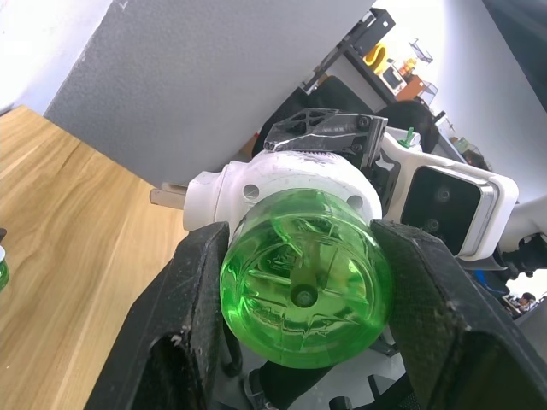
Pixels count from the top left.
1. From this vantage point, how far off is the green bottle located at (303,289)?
Looks like 8.3 centimeters.
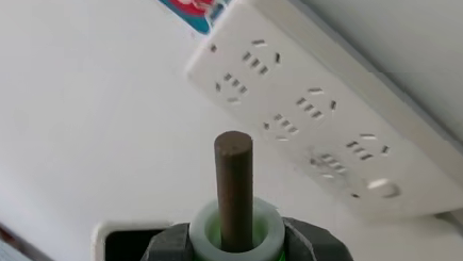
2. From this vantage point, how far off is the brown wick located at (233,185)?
Looks like 8.0 centimeters.
